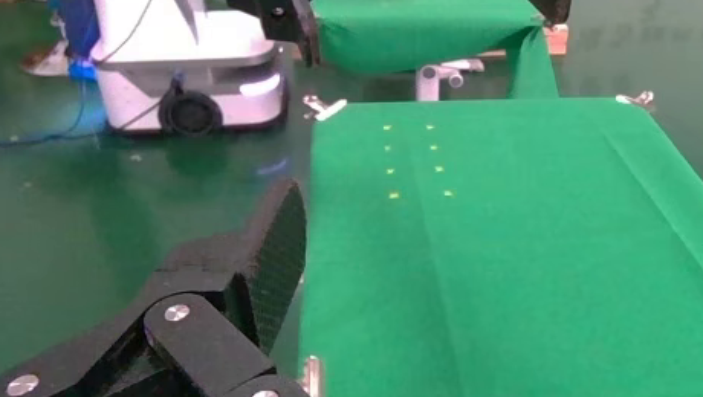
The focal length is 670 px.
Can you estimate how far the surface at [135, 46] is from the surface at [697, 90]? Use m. roughly 1.962 m
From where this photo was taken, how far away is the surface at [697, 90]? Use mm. roughly 2292 mm
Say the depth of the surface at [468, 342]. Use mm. roughly 727 mm
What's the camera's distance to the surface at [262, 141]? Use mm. roughly 2247 mm
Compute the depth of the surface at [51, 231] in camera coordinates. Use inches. roughly 77.3 in
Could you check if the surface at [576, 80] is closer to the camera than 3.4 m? yes
